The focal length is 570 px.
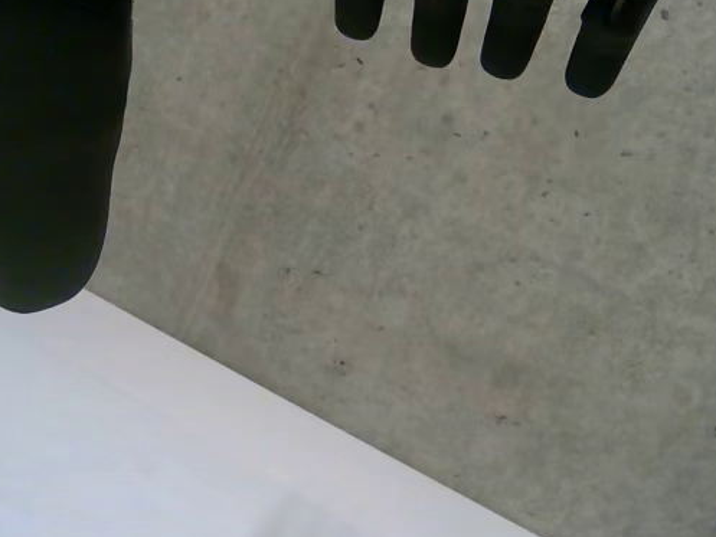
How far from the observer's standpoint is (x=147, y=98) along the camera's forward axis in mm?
732

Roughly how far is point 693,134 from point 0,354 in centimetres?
75.1

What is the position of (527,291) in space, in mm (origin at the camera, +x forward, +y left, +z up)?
(668, -197, -26)

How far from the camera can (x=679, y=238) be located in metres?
0.630

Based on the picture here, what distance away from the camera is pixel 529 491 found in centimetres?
69.5

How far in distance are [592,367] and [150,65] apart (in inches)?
26.23

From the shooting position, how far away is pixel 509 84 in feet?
2.113

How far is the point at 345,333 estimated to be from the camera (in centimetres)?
71.7

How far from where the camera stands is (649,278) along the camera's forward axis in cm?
64.1

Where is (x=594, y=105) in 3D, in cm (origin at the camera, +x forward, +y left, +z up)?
(63.0, -26.3, 18.2)

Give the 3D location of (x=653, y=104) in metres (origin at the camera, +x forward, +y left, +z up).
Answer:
(0.619, -0.323, 0.180)

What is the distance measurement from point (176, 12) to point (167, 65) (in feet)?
0.226

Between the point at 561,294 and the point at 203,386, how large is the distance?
0.429 metres

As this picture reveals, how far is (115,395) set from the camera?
0.571 m

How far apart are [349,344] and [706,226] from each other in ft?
1.396

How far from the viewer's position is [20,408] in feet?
1.592

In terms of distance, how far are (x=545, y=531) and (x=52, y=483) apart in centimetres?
55.0

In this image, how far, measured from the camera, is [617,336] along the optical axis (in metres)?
0.655
